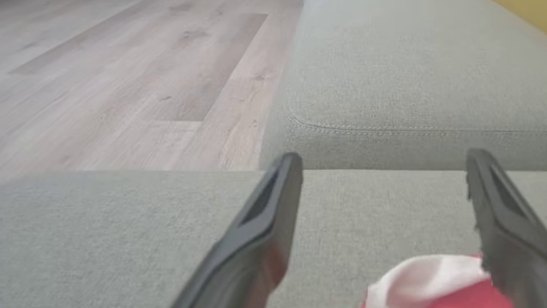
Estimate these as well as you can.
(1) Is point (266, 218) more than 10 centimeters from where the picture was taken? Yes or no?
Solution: No.
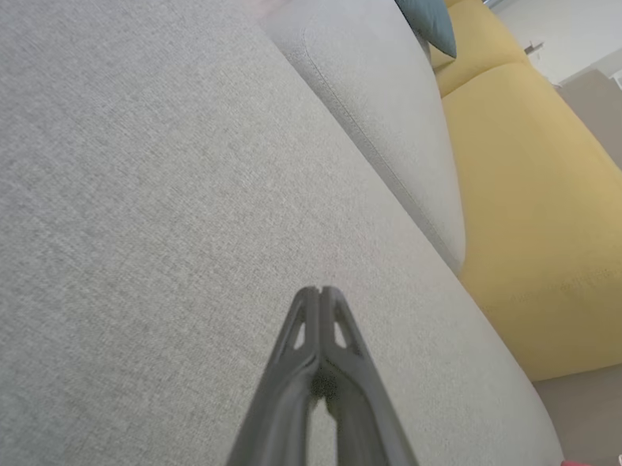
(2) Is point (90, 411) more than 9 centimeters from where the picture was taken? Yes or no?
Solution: Yes.
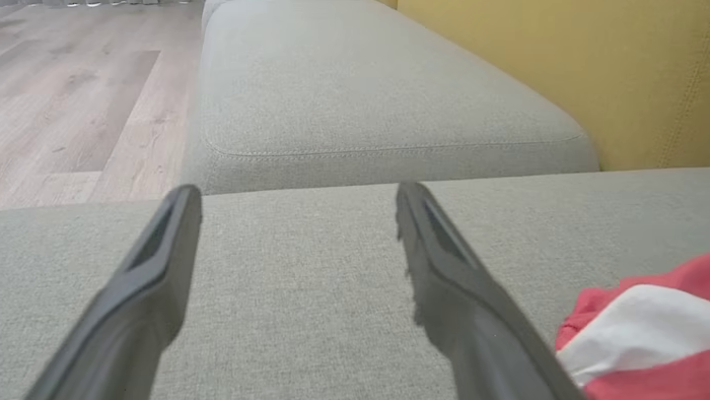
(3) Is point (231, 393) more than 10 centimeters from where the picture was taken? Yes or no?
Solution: Yes.
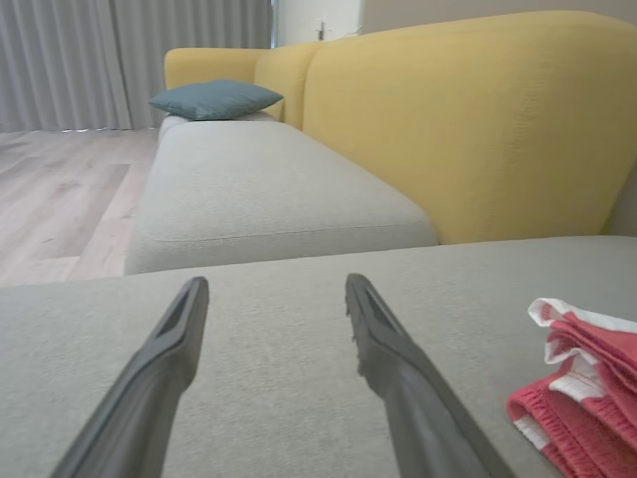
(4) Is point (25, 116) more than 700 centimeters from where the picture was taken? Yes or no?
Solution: No.
